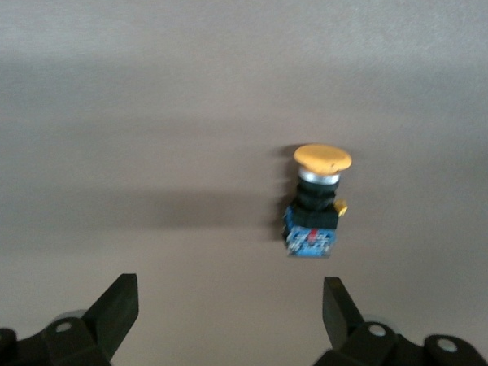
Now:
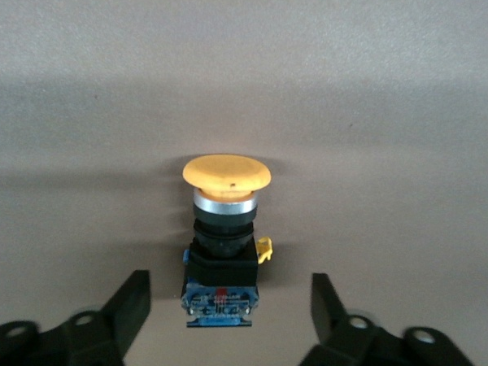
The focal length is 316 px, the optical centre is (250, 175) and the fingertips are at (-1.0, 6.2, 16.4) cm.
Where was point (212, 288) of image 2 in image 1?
[309, 229]
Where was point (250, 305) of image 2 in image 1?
[330, 242]
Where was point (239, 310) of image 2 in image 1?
[323, 245]
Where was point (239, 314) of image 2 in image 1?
[323, 247]
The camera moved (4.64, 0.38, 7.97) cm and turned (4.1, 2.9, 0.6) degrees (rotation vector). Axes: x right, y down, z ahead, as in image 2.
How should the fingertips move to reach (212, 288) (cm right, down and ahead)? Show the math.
In image 1: (309, 229)
Lens distortion: small
With the camera's turn undone = (309, 229) rotated by (-4.1, -2.9, -0.6) degrees = (294, 252)
Shift in x = 294 - 212 = 82 px
Pixels from centre = 294 - 250 = 44 px
Depth = (focal length * move right - pixels from centre * move ahead) / shift = (316 * 4.64 - 44 * 7.97) / 82 = (1466.24 - 350.68) / 82 = 1115.56 / 82 = 13.6 cm
Right of the camera = (x - centre x) * depth / focal length = (212 - 250) * 13.6 / 316 = -1.6 cm
Down from the camera = (y - centre y) * depth / focal length = (288 - 175) * 13.6 / 316 = 4.9 cm
Offset = (right, down, depth) - fingertips = (-1.6, 4.9, 13.6) - (-1.0, 6.2, 16.4) = (-0.6, -1.3, -2.8) cm
Between the fingers? maybe
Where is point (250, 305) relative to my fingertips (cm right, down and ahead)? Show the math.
In image 1: (330, 242)
Lens distortion: small
With the camera's turn undone = (330, 242) rotated by (-4.1, -2.9, -0.6) degrees = (315, 264)
Shift in x = 315 - 250 = 65 px
Pixels from centre = 315 - 250 = 65 px
Depth = (focal length * move right - pixels from centre * move ahead) / shift = (316 * 4.64 - 65 * 7.97) / 65 = (1466.24 - 518.05) / 65 = 948.19 / 65 = 14.6 cm
Right of the camera = (x - centre x) * depth / focal length = (250 - 250) * 14.6 / 316 = 0.0 cm
Down from the camera = (y - centre y) * depth / focal length = (305 - 175) * 14.6 / 316 = 6.0 cm
Offset = (right, down, depth) - fingertips = (0.0, 6.0, 14.6) - (-1.0, 6.2, 16.4) = (1.0, -0.2, -1.8) cm
Between the fingers? yes
